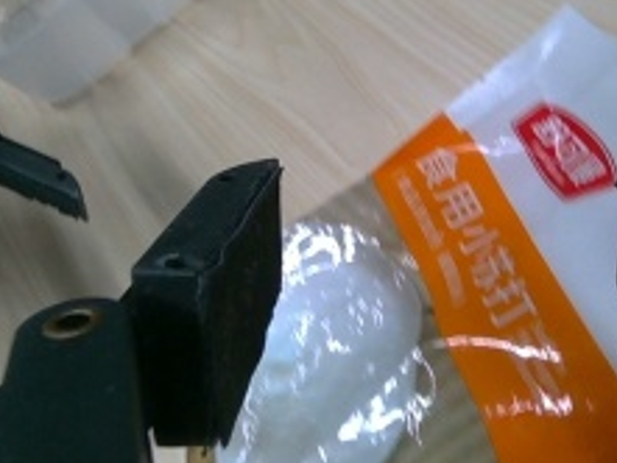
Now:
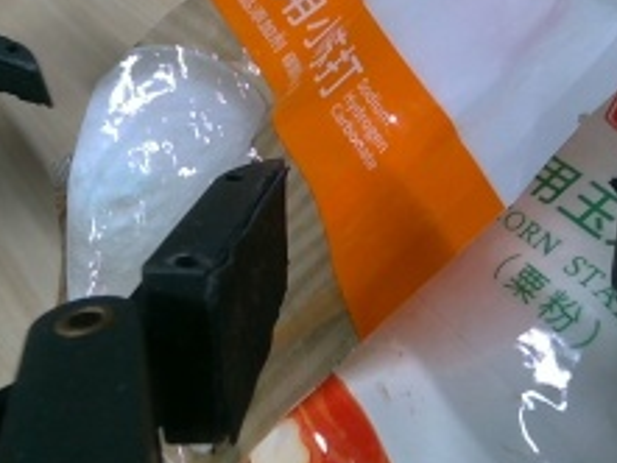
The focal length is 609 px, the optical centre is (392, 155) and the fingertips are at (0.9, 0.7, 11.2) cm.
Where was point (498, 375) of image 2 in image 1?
out of view
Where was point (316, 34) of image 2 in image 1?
[472, 241]
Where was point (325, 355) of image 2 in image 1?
out of view
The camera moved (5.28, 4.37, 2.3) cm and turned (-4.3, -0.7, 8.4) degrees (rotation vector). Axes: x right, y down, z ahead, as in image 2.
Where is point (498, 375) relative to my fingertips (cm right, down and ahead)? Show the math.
Same point in image 1: out of view, so can't triangulate
Estimated depth ≈ 10.6 cm
Right of the camera = (x − centre x) × depth ÷ focal length = (498 − 392) × 10.6 ÷ 609 = 1.8 cm
Down from the camera = (y − centre y) × depth ÷ focal length = (375 − 155) × 10.6 ÷ 609 = 3.8 cm
From the fingertips = (right, down, depth) − fingertips = (1.8, 3.8, 10.6) − (0.9, 0.7, 11.2) = (0.9, 3.1, -0.6) cm
Between the fingers? no
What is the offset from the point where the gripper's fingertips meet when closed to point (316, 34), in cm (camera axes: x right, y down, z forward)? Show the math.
Same point in image 1: (472, 241)
Lens distortion: small
With the camera's turn undone = (472, 241) rotated by (4.3, 0.7, -8.4) degrees = (487, 182)
Disparity in x = 487 − 316 = 171 px
Pixels from centre = 487 − 392 = 95 px
Depth = (focal length × move right − pixels from centre × move ahead) ÷ disparity = (609 × 5.28 − 95 × 2.3) ÷ 171 = (3215.52 − 218.5) ÷ 171 = 2997.02 ÷ 171 = 17.5 cm
Right of the camera = (x − centre x) × depth ÷ focal length = (316 − 392) × 17.5 ÷ 609 = -2.2 cm
Down from the camera = (y − centre y) × depth ÷ focal length = (34 − 155) × 17.5 ÷ 609 = -3.5 cm
From the fingertips = (right, down, depth) − fingertips = (-2.2, -3.5, 17.5) − (0.9, 0.7, 11.2) = (-3.1, -4.2, 6.3) cm
Between the fingers? no
